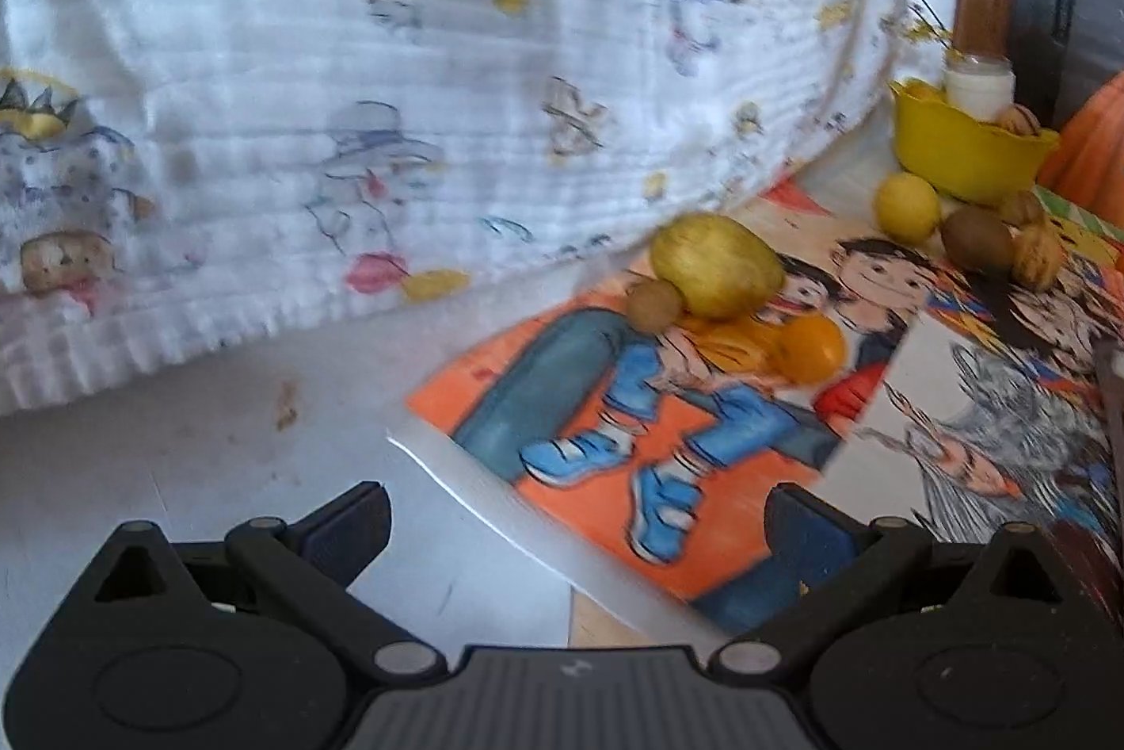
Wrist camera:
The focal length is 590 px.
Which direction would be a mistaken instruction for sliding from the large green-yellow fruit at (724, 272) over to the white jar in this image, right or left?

left

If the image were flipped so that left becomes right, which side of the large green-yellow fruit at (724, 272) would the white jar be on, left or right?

left

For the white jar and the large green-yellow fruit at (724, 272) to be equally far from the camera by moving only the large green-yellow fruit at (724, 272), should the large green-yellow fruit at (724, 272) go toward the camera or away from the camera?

away from the camera

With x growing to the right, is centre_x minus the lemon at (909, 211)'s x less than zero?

yes

